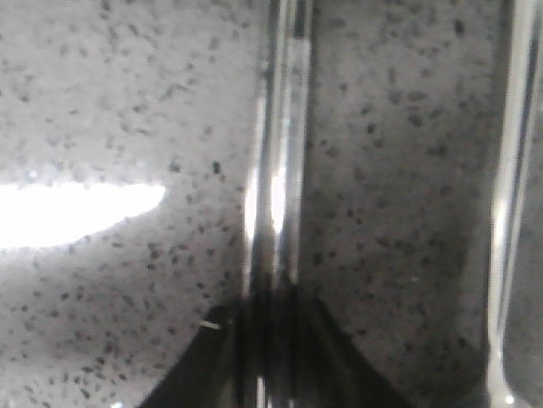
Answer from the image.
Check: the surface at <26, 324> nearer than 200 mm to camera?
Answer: yes
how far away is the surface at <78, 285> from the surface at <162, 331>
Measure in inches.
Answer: Taking depth into account, the surface at <162, 331> and the surface at <78, 285> are 0.9 in apart.
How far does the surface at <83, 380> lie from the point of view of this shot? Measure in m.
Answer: From the viewpoint of this photo, the surface at <83, 380> is 0.123 m away.
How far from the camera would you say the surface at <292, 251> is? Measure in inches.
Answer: In camera coordinates, the surface at <292, 251> has a depth of 4.7 in.
